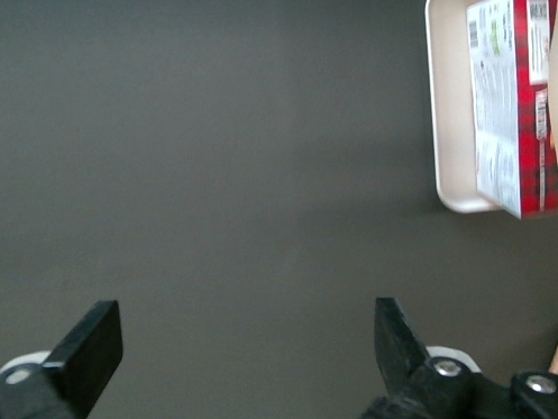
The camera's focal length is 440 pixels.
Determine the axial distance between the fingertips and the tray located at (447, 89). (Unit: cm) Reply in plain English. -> The approach depth from the fingertips to the tray located at (447, 89) is about 35.2 centimetres.
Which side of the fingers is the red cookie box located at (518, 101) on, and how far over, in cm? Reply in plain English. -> I need to move sideways to line up with the red cookie box located at (518, 101), and the move is 23.5 centimetres right.
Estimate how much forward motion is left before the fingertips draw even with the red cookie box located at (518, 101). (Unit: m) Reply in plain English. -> Looking down the gripper's axis, the fingertips are behind the red cookie box located at (518, 101) by 0.246 metres.
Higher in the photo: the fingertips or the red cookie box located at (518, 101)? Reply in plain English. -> The red cookie box located at (518, 101) is higher in the photo.
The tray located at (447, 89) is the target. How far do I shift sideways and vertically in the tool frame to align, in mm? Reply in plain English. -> To line the gripper up with the tray located at (447, 89) in its own frame, it should move 211 millimetres right and 79 millimetres up.
